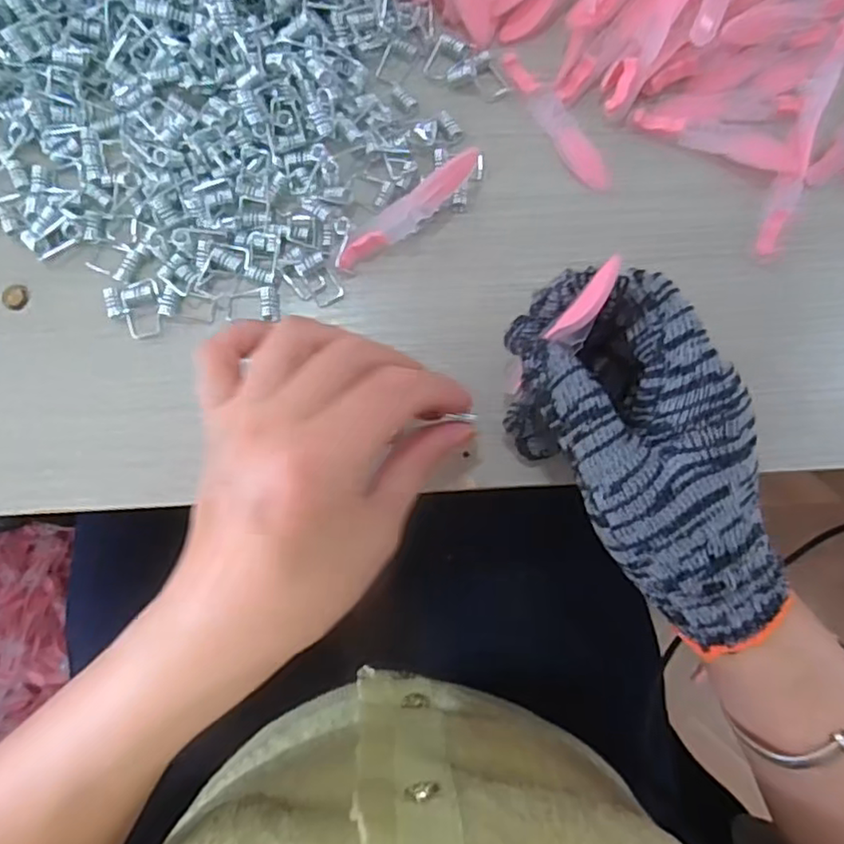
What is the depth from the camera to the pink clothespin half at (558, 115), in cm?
29.7
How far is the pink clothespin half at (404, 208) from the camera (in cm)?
28.2
